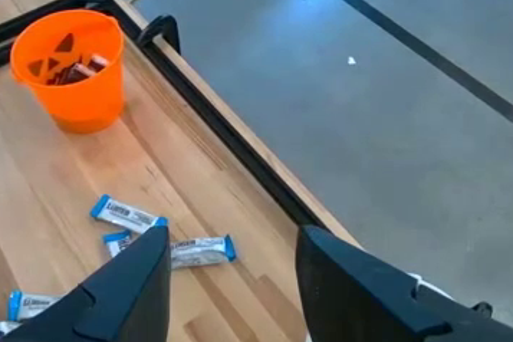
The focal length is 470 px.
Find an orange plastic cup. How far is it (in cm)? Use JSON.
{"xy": [74, 35], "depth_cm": 67.4}
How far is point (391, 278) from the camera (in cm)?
7.7
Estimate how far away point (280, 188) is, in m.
0.599
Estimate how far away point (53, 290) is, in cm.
54.6
